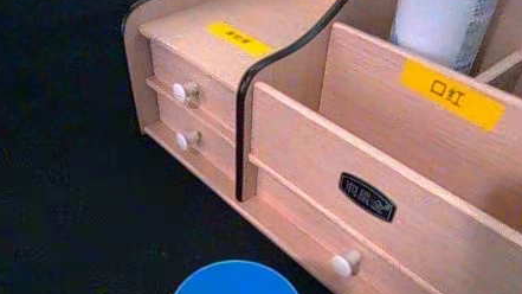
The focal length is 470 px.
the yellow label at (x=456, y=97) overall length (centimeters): 5
